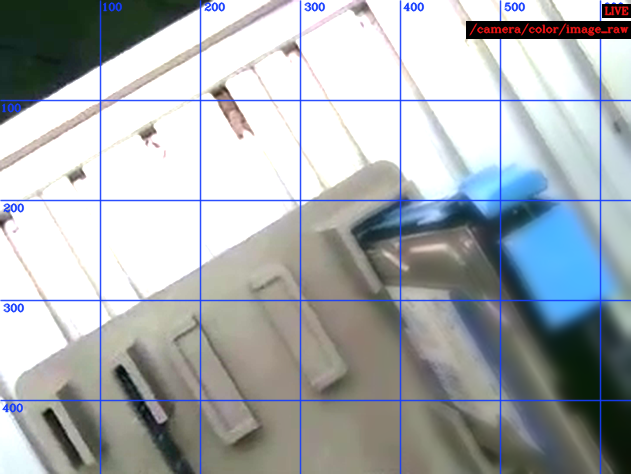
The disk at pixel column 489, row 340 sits 213 mm from the camera.
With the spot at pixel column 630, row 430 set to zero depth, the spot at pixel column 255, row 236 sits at 137 mm.
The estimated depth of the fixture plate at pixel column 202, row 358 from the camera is 310 mm.
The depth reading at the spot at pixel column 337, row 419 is 324 mm.
